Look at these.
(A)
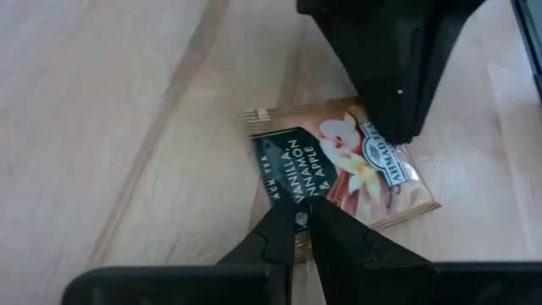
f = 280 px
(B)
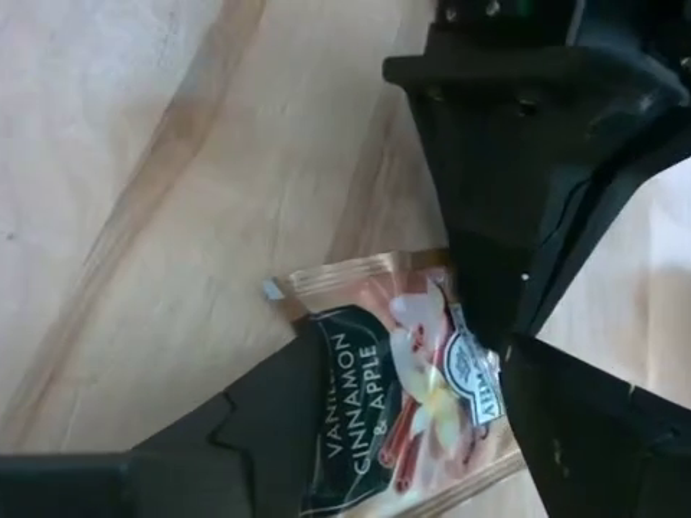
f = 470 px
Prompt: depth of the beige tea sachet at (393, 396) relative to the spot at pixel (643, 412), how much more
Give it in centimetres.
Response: 3.4

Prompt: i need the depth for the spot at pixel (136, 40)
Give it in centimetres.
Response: 8.7

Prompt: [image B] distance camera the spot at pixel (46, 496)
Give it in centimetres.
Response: 3.6

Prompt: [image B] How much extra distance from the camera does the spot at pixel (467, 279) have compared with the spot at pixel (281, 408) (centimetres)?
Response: 3.6

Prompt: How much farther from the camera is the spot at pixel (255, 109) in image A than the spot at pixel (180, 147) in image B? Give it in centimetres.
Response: 2.8

